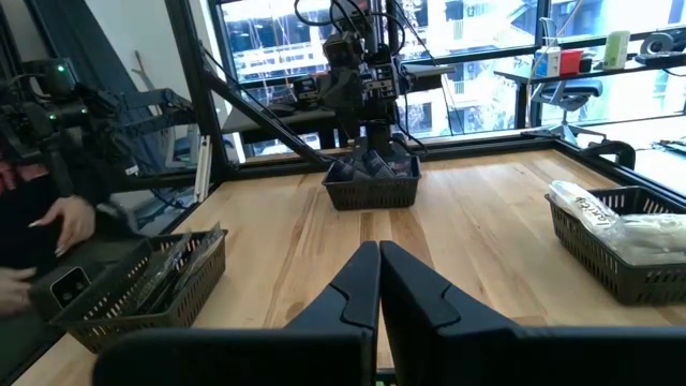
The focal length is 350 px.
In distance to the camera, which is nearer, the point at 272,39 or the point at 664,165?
the point at 664,165

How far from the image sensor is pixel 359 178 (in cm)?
56.2

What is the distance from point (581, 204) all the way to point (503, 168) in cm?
32.1

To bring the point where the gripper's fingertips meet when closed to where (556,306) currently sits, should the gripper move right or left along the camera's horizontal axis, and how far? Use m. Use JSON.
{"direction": "right", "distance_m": 0.181}

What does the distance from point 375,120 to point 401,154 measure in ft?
0.29

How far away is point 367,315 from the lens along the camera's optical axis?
6.1cm

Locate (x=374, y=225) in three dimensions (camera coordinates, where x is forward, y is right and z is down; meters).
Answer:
(0.509, 0.036, 0.049)

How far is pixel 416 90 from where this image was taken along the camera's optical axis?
1.19 metres

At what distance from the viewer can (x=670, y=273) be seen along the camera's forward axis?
0.29m

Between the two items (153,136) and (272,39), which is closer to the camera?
(153,136)

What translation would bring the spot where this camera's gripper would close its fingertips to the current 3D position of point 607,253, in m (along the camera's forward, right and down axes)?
(0.205, 0.223, 0.037)

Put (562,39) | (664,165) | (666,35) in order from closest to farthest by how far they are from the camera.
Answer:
(666,35), (664,165), (562,39)

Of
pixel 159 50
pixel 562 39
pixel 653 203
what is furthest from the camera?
pixel 562 39

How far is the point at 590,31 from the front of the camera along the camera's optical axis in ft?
10.52

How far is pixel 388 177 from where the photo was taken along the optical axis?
0.55m

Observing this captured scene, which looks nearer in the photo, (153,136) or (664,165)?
(153,136)

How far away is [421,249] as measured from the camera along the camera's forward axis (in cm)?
43.8

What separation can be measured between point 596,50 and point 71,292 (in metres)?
2.62

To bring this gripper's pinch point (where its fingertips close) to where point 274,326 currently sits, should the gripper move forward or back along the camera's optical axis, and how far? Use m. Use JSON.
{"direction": "forward", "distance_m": 0.230}

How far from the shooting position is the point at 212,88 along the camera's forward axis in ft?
2.31

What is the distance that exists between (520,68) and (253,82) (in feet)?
8.28

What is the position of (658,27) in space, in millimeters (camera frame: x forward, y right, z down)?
(3083, 2751, -1472)

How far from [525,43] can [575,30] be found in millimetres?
441

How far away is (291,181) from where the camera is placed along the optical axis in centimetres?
72.4

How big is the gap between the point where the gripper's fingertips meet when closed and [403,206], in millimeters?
448

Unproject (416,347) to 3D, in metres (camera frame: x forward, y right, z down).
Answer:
(0.067, 0.013, 0.030)

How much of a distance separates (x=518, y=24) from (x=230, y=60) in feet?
9.30
